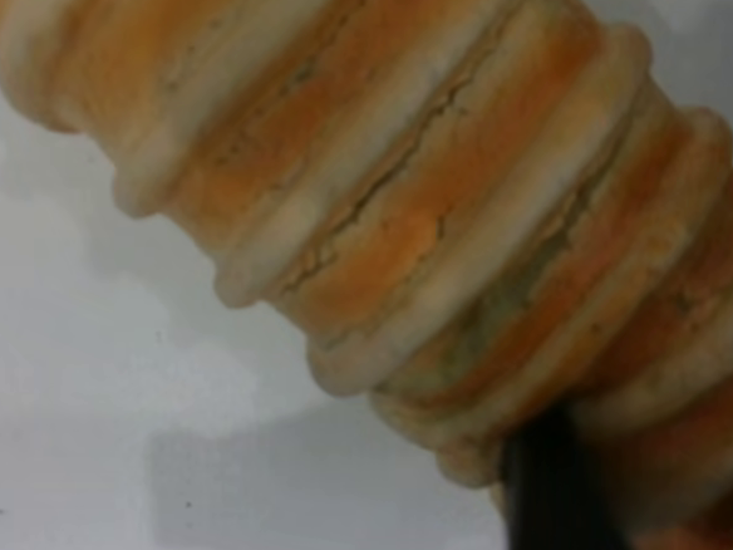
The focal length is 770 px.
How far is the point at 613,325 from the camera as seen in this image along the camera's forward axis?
9.8 centimetres

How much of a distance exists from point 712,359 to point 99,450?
114 millimetres

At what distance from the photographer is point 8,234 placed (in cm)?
14.5

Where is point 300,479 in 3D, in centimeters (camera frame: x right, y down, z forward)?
(-1.3, 4.1, 15.4)

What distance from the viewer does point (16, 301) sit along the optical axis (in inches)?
5.81

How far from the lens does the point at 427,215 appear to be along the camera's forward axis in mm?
96

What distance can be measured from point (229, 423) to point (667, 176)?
0.094 meters

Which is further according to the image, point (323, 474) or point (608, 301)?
point (323, 474)

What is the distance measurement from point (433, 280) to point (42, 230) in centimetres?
8.5

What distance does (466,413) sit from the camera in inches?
4.12

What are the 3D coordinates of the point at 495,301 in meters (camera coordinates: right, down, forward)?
(0.017, 0.003, 0.099)

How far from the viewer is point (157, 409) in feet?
0.498

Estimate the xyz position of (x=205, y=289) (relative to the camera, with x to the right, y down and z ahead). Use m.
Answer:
(-0.031, 0.003, 0.146)

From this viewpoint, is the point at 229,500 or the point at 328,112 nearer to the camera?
the point at 328,112

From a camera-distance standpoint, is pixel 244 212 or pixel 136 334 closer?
pixel 244 212

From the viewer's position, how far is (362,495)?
0.508 ft

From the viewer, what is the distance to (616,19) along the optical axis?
13.4 centimetres

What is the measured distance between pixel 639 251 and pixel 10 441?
12.4 centimetres

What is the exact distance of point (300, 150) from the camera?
9.4cm

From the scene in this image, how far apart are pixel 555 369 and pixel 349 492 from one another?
0.229ft

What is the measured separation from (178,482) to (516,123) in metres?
0.102
